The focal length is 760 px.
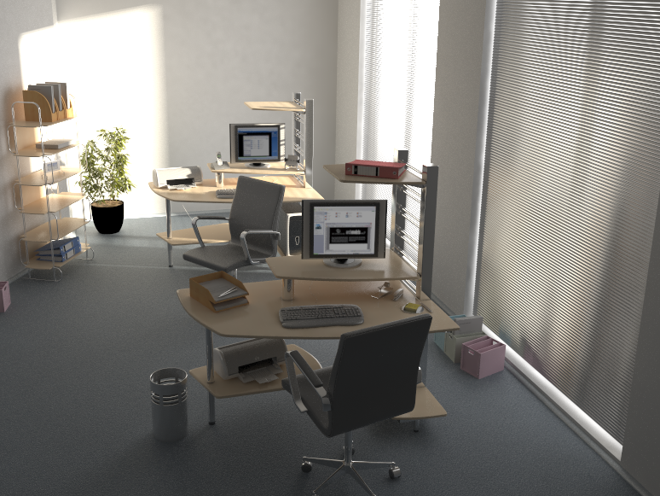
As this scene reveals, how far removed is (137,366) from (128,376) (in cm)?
14

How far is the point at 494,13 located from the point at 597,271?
206 cm

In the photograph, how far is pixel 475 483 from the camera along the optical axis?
13.4 feet

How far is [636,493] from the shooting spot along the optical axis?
402cm

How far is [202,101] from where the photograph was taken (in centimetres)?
846

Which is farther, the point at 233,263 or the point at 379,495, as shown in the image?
the point at 233,263

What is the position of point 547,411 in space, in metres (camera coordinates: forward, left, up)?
(4.79, -1.38, -1.04)

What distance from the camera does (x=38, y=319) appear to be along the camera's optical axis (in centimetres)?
603

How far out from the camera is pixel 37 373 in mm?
5213

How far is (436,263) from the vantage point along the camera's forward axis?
6443mm

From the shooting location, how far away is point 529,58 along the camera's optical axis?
16.0 feet

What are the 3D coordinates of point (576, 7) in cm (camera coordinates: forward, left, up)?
(434, -145, 142)

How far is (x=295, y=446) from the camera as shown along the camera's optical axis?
4.42 metres

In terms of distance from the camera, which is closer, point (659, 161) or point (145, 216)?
point (659, 161)

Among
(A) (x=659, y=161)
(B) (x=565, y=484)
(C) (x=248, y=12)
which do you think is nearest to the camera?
(A) (x=659, y=161)

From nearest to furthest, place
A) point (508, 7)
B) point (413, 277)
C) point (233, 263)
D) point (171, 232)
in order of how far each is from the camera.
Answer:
1. point (413, 277)
2. point (508, 7)
3. point (233, 263)
4. point (171, 232)

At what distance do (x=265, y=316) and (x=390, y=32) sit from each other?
12.8 ft

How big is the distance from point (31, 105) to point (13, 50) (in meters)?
0.50

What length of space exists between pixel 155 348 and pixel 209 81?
3828 mm

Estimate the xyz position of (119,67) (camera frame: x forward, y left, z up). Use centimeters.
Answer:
(810, 224, 192)

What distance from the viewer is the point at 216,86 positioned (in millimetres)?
8444

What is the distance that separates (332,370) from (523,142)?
7.75ft

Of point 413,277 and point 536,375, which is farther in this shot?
point 536,375
